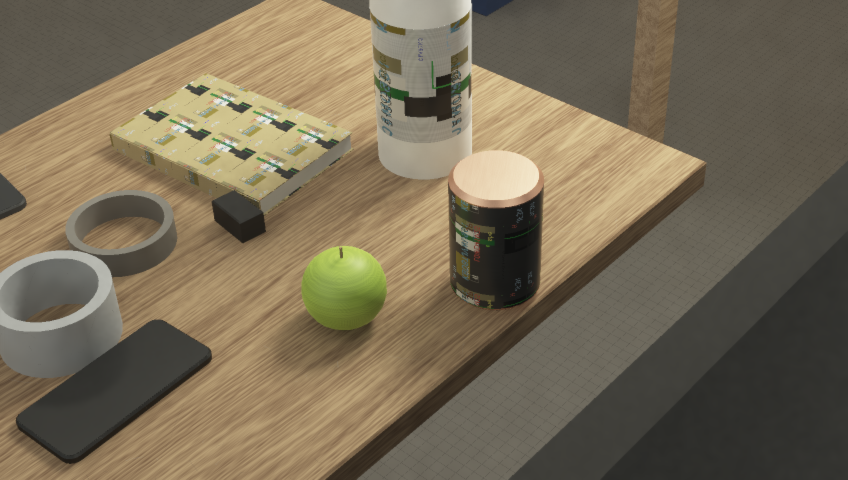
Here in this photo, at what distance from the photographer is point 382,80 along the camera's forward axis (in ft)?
3.679

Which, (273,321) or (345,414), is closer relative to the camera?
(345,414)

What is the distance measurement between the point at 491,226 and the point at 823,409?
46.0 centimetres

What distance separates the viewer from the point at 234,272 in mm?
1069

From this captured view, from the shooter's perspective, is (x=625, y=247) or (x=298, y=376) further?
(x=625, y=247)

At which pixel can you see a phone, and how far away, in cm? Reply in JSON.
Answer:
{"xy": [113, 390], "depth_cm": 95.2}

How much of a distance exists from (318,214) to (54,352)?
0.272 meters

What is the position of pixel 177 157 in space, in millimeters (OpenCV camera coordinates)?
(-226, -76, 1171)

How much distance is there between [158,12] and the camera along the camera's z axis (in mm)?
3329

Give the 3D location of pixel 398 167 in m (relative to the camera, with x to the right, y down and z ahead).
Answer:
(-0.023, -0.066, 1.167)

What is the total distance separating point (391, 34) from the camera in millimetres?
1082

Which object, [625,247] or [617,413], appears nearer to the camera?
[617,413]

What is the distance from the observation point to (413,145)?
1.145m

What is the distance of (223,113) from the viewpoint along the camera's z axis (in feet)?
4.027

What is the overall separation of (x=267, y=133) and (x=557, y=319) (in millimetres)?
1247

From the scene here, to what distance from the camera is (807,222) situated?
17.91 inches

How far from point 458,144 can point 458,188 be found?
195 millimetres

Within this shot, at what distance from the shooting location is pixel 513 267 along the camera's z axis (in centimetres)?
99.3
